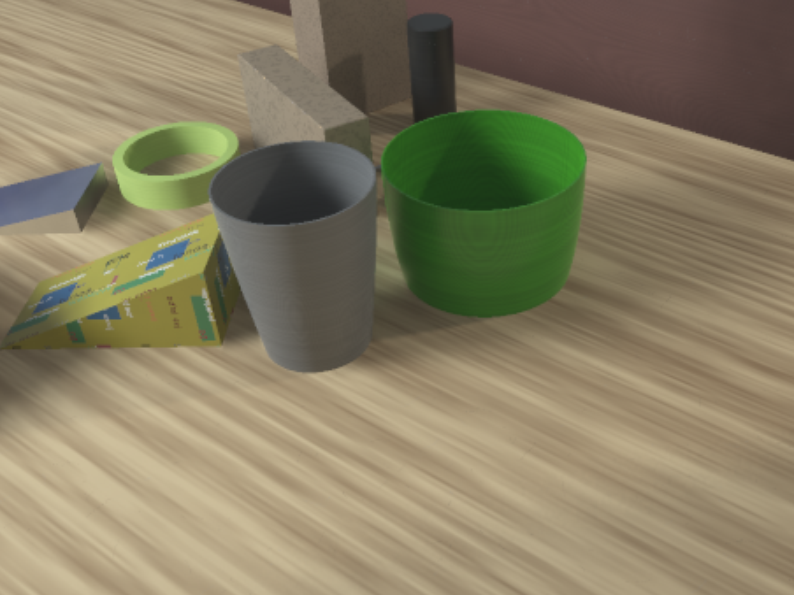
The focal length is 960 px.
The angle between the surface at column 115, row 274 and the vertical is 68°.
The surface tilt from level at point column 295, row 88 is 1°.
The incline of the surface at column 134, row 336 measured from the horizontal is 90°.
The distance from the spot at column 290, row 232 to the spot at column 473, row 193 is 21.0 centimetres.
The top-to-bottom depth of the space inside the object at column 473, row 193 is 7.9 centimetres.
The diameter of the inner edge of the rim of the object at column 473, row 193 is 12.2 centimetres.
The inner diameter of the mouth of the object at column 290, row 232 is 8.6 centimetres.
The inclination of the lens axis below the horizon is 37°.
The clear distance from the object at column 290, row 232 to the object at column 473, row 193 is 1.9 centimetres.
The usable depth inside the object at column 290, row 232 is 10.3 centimetres.
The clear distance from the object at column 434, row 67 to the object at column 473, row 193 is 12.6 centimetres.
